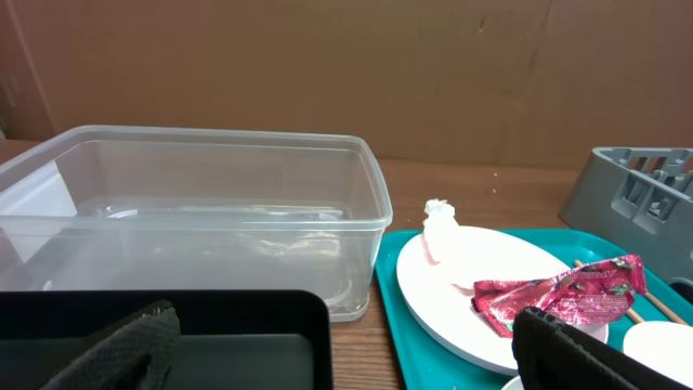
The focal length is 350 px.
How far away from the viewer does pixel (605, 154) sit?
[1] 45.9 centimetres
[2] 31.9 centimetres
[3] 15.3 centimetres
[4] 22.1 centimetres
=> [1] 45.9 centimetres
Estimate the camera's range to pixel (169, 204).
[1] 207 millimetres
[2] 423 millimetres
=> [2] 423 millimetres
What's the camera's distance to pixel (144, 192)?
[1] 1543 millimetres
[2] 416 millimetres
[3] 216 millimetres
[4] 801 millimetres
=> [2] 416 millimetres
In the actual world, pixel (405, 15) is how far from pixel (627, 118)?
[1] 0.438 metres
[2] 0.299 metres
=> [1] 0.438 metres
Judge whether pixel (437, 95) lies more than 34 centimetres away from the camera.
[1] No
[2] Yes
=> [2] Yes
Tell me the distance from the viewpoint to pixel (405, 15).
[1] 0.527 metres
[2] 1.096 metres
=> [1] 0.527 metres
